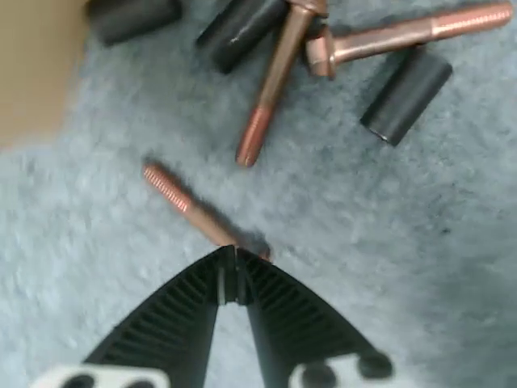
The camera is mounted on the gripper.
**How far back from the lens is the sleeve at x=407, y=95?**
0.136 metres.

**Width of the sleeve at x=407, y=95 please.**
0.017 metres.

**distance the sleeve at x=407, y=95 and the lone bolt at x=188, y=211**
0.103 metres.

